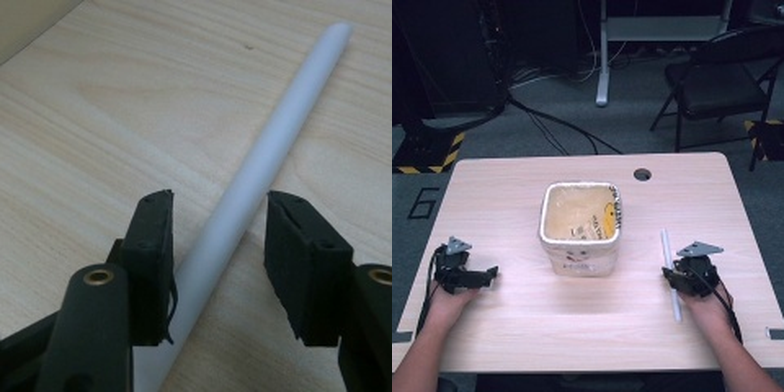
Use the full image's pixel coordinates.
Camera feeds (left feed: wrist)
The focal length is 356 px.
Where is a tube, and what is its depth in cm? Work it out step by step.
Pixel: (276, 139)
Endpoints: (220, 196), (254, 215)
Apparent size = √((254 - 220)² + (215 - 196)²) = 39 px
True size ≈ 1.3 cm
Distance from the camera = focal length · true size / apparent size = 356 · 1.3 / 39 = 11.9 cm
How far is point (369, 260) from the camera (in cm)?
11.0
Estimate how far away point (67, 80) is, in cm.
15.1
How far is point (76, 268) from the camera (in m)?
0.111
